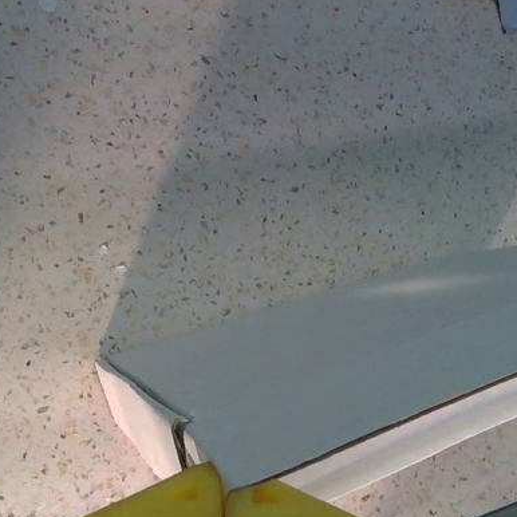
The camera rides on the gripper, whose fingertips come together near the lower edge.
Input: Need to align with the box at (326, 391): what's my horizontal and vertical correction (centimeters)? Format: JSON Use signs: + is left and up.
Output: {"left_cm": -2.2, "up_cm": 0.5}
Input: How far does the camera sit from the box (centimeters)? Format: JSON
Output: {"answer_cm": 11.4}
